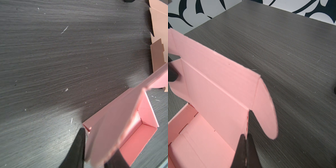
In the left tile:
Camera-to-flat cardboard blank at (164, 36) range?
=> About 31.2 centimeters from the camera.
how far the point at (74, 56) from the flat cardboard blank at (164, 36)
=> Somewhere around 35.6 centimeters.
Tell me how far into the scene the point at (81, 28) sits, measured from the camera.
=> 21.0 centimeters, roughly.
